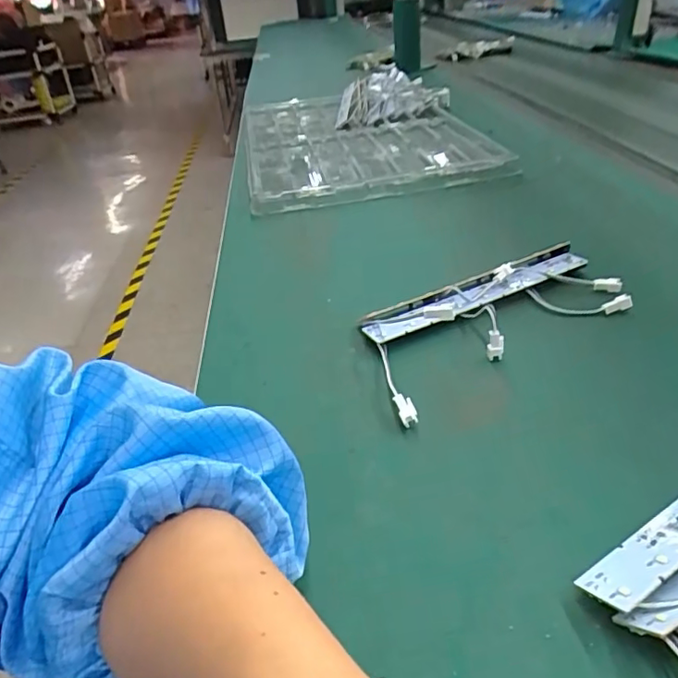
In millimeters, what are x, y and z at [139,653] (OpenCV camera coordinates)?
(-68, 108, 192)

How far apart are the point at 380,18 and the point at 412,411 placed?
80.66 inches

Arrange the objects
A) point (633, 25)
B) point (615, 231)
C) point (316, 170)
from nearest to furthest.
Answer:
point (615, 231) → point (316, 170) → point (633, 25)

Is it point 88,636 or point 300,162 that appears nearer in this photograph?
point 88,636

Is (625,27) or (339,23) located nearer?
(625,27)

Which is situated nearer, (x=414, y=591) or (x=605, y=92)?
(x=414, y=591)

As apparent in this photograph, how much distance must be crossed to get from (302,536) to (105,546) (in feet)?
0.298

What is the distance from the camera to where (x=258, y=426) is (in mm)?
237

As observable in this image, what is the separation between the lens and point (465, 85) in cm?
105.8

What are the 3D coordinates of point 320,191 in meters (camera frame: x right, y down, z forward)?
(-0.021, -0.168, 0.636)

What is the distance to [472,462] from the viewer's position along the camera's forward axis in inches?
12.28

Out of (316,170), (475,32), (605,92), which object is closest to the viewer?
(316,170)

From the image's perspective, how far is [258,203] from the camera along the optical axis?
2.109 ft

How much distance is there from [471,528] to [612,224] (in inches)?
15.66

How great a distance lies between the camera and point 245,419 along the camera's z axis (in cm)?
23.4

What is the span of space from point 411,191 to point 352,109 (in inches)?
14.04

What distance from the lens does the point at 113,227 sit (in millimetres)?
2664

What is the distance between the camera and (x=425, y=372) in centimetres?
37.0

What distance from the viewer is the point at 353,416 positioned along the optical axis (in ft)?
1.134

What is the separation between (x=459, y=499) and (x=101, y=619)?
0.564 ft

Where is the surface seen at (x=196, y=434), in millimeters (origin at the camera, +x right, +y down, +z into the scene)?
(-57, 38, 224)

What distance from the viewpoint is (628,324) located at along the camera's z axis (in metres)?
0.399

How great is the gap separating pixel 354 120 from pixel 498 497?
2.433 feet
